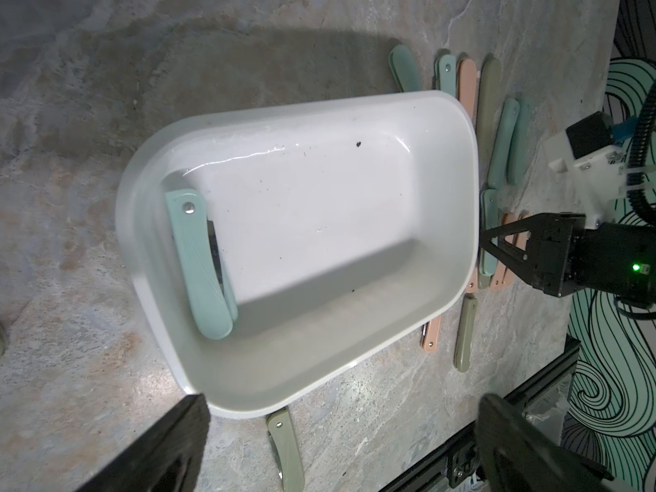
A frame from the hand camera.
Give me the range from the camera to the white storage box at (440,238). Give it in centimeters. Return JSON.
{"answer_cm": 26.0}

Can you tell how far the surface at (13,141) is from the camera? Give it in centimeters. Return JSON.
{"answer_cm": 15.1}

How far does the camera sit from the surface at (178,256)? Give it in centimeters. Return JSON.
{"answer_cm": 17.3}

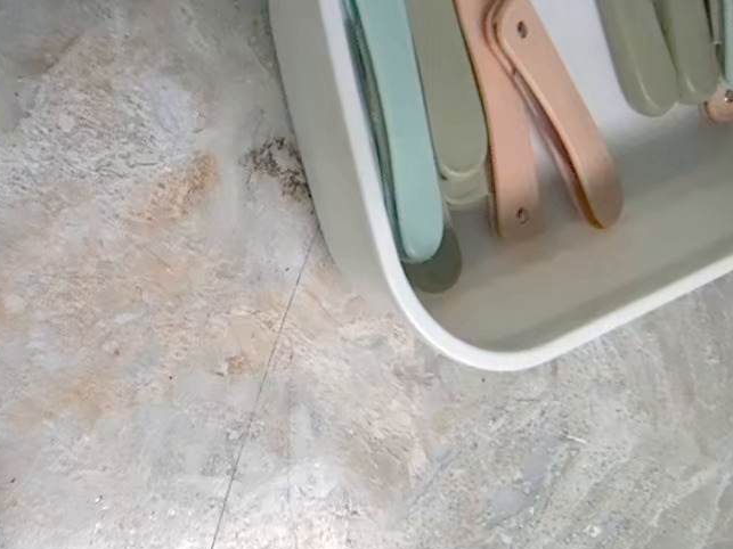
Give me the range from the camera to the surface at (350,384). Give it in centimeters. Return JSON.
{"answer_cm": 28.4}

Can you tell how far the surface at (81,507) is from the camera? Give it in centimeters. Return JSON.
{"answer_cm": 23.9}

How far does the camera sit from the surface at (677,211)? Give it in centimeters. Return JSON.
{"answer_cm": 32.5}

